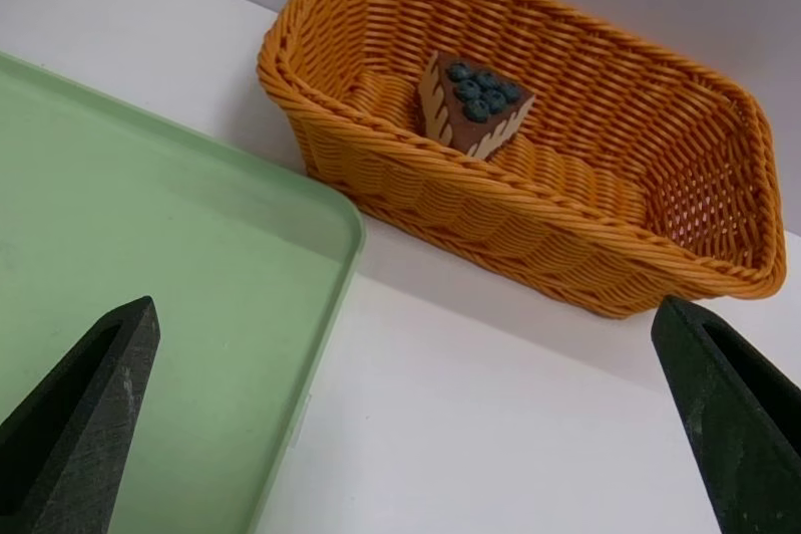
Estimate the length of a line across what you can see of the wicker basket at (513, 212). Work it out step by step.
Real size ≈ 29.2 cm
Edges: (275, 24), (784, 252)
Size in pixels = sqrt((784 - 275)^2 + (252 - 24)^2) = 558 px
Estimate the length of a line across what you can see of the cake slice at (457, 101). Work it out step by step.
Real size ≈ 6.8 cm
Edges: (420, 84), (517, 129)
Size in pixels = sqrt((517 - 420)^2 + (129 - 84)^2) = 107 px
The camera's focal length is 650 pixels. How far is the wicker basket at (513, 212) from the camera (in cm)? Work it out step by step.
Depth = focal length * real size / size in pixels = 650 * 29.2 / 558 = 34.0 cm
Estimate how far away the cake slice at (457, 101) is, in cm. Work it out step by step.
Depth = focal length * real size / size in pixels = 650 * 6.8 / 107 = 41.3 cm
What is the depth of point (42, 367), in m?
0.297
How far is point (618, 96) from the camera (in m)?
0.436
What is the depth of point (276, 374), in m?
0.325
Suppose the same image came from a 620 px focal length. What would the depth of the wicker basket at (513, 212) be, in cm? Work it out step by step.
Depth = focal length * real size / size in pixels = 620 * 29.2 / 558 = 32.4 cm
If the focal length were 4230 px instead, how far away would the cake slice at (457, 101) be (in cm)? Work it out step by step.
Depth = focal length * real size / size in pixels = 4230 * 6.8 / 107 = 268.8 cm
